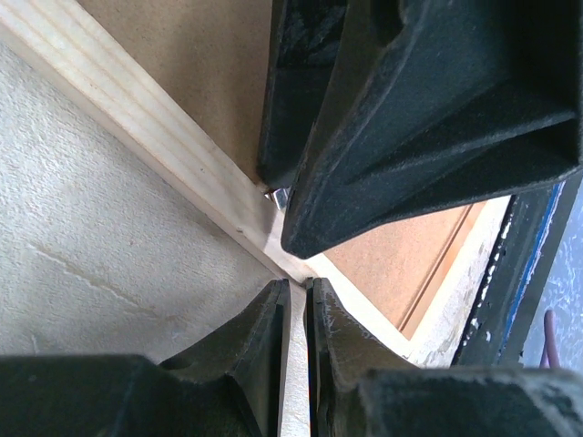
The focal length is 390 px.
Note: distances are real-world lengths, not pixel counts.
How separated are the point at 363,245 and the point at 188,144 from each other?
0.315 ft

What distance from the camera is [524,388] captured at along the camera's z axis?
30mm

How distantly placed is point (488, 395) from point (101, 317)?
4.75 inches

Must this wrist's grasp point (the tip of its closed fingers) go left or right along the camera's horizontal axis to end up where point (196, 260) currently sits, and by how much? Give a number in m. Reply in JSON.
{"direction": "left", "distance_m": 0.036}

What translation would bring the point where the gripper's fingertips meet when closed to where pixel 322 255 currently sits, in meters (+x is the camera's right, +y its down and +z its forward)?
(0.009, -0.012, 0.004)

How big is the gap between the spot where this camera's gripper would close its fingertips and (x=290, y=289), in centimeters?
0.4

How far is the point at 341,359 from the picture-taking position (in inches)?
2.92

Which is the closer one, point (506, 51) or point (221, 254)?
point (506, 51)

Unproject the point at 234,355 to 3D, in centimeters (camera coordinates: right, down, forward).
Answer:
(-1.1, 2.7, 7.8)

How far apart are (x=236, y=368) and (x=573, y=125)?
0.080m

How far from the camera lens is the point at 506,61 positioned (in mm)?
73

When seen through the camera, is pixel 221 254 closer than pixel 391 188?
No

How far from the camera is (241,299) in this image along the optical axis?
154 mm

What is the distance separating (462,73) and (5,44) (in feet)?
0.337

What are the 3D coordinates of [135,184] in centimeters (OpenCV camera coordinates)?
(-4.7, -1.0, 12.2)

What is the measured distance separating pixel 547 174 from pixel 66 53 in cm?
11.3

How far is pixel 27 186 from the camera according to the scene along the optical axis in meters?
0.106

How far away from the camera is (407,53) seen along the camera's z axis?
6.1cm

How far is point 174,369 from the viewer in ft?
0.228

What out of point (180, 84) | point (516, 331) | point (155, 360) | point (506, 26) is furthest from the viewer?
point (516, 331)

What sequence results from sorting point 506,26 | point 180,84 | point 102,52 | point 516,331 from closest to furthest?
point 506,26
point 102,52
point 180,84
point 516,331

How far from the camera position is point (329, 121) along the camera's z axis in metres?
0.077

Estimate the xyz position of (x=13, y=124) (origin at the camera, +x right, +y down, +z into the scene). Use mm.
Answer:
(-69, -23, 102)

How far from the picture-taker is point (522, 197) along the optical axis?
292 millimetres

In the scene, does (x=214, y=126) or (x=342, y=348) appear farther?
(x=214, y=126)

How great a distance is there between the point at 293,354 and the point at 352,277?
0.144 feet

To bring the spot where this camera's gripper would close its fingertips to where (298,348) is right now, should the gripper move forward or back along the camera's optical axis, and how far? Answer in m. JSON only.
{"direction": "forward", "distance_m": 0.030}
